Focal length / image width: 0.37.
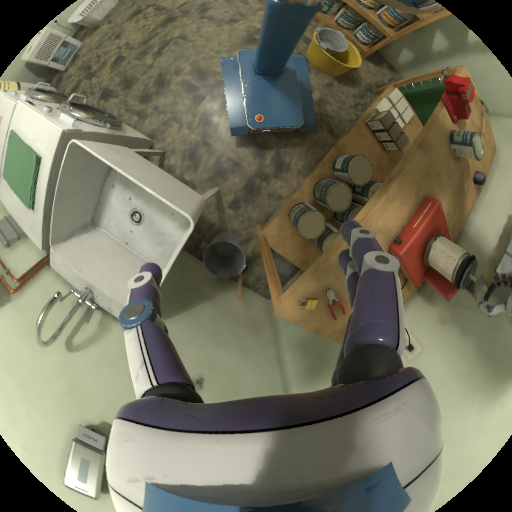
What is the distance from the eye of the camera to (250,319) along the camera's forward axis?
1341 mm

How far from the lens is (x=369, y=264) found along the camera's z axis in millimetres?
69

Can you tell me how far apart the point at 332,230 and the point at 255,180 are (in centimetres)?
62.8

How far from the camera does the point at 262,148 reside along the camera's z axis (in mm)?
1141

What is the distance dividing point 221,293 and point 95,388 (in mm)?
1057

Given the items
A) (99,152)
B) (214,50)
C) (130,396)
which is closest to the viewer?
(99,152)

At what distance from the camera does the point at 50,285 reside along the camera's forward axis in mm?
461

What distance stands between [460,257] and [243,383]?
1076mm

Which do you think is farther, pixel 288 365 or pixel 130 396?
pixel 288 365

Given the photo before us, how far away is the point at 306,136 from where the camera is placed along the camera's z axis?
111.0 cm

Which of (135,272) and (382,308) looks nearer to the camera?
(382,308)

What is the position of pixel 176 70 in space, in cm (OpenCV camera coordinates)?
(-56.6, -132.2, 78.2)

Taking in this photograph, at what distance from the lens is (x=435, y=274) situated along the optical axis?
461 millimetres

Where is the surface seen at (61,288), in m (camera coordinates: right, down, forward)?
(-0.865, 0.145, 0.505)

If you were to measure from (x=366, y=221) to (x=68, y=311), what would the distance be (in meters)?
1.151

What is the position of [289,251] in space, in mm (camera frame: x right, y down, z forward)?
(224, -30, 1244)

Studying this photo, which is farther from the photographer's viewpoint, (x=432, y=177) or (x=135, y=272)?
(x=135, y=272)

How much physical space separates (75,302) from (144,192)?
59.1 centimetres

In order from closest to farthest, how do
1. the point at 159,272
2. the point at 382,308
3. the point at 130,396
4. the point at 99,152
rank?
the point at 382,308, the point at 159,272, the point at 99,152, the point at 130,396

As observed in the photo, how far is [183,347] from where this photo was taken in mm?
800

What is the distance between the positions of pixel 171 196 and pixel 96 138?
0.556 m

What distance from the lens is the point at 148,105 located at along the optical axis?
0.889 metres

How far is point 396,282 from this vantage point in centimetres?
5.6
